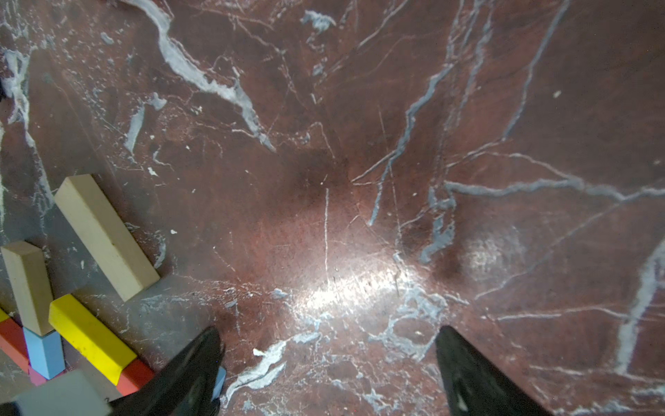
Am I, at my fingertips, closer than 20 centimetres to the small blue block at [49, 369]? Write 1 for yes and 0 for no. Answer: 0
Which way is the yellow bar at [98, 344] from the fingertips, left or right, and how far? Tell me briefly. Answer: About 20.8 centimetres left.
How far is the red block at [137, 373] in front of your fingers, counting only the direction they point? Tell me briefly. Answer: Roughly 6.2 centimetres ahead of the tips.
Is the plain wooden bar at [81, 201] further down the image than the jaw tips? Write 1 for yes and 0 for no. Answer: 0.
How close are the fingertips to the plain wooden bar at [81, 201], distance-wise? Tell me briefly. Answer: 19.5 centimetres from the fingertips.
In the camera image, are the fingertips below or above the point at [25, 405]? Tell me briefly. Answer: In the camera image, the fingertips are above the point at [25, 405].
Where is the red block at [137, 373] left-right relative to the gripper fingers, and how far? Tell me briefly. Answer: Maybe 17.4 centimetres left.
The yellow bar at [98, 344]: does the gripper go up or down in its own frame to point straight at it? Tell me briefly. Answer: You'd move down.
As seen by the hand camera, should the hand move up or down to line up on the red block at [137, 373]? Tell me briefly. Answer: Down.
